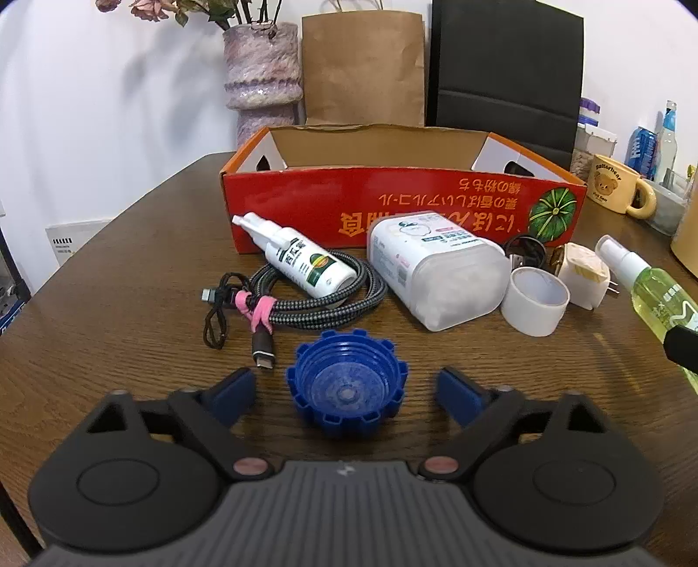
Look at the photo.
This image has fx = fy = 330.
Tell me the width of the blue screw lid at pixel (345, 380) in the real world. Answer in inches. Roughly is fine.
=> 2 inches
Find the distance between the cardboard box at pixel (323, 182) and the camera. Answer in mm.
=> 227 millimeters
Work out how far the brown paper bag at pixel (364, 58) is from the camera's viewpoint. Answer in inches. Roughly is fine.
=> 17 inches
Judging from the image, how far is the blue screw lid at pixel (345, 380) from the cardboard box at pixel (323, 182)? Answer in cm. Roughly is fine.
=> 15 centimeters
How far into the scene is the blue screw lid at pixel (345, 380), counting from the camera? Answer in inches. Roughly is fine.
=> 6 inches
